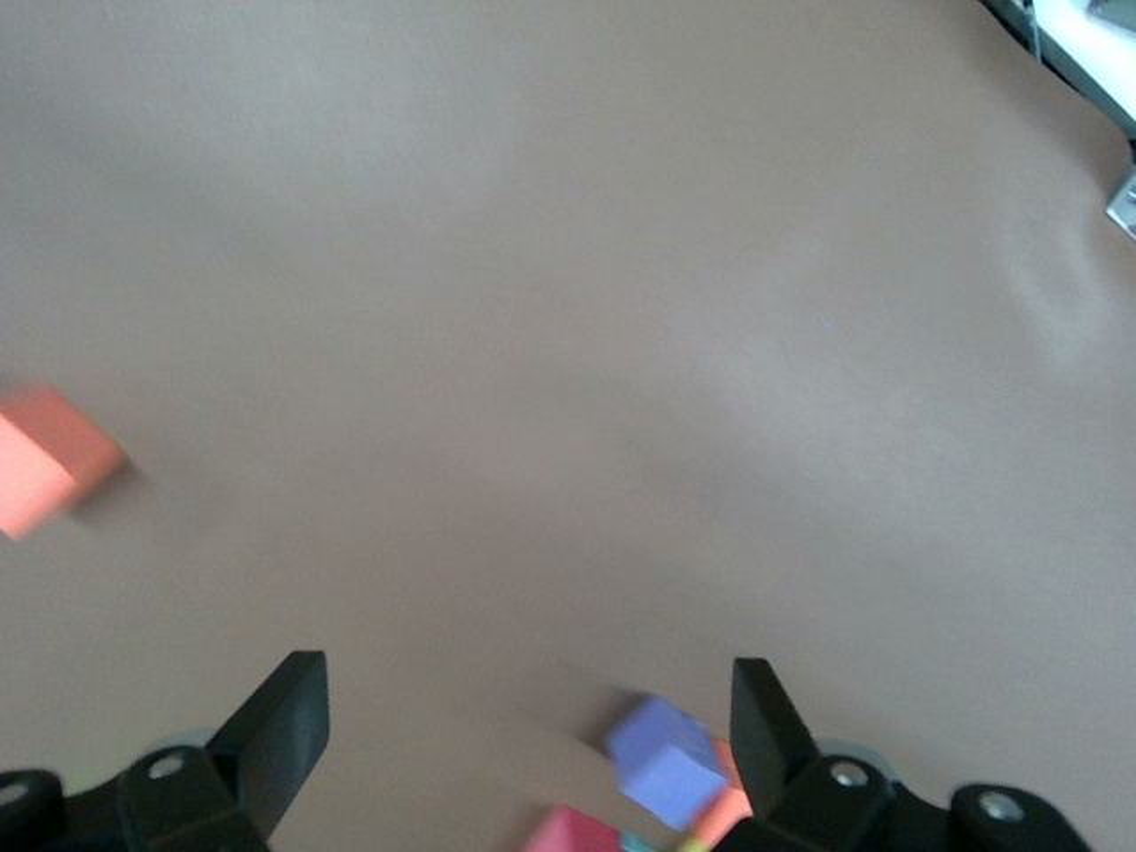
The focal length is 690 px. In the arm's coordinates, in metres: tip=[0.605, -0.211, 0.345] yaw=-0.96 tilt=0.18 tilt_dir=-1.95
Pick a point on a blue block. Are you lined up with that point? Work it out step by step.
Blue block: at (668, 767)
Going straight down, the gripper lands at: (511, 408)
Offset right in the picture ≈ 0.107 m
Offset up in the picture ≈ -0.274 m
Picture right, in the arm's axes = (cos(yaw), sin(yaw)) = (cos(-0.96), sin(-0.96)) = (0.574, -0.819)
Picture up, in the arm's axes = (-sin(yaw), cos(yaw)) = (0.819, 0.574)
Move = offset right × picture right + offset up × picture up = 0.107 × (0.574, -0.819) + (-0.274) × (0.819, 0.574) = (-0.163, -0.245) m
Goal = tip + move = (0.605, -0.211) + (-0.163, -0.245) = (0.442, -0.456) m
Length of the move = √((-0.163)² + (-0.245)²) = 0.294 m
Lined up (within 0.02 m)? 0.294 ≥ 0.02, so no
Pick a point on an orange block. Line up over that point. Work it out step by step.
Orange block: at (57, 453)
Going straight down, the gripper lands at: (511, 408)
Offset right in the picture ≈ -0.294 m
Offset up in the picture ≈ -0.010 m
Picture right, in the arm's axes = (cos(yaw), sin(yaw)) = (cos(-0.96), sin(-0.96)) = (0.574, -0.819)
Picture up, in the arm's axes = (-sin(yaw), cos(yaw)) = (0.819, 0.574)
Move = offset right × picture right + offset up × picture up = -0.294 × (0.574, -0.819) + (-0.010) × (0.819, 0.574) = (-0.177, 0.235) m
Goal = tip + move = (0.605, -0.211) + (-0.177, 0.235) = (0.428, 0.024) m
Length of the move = √((-0.177)² + 0.235²) = 0.294 m
Already lined up (within 0.02 m)? 0.294 ≥ 0.02, so no
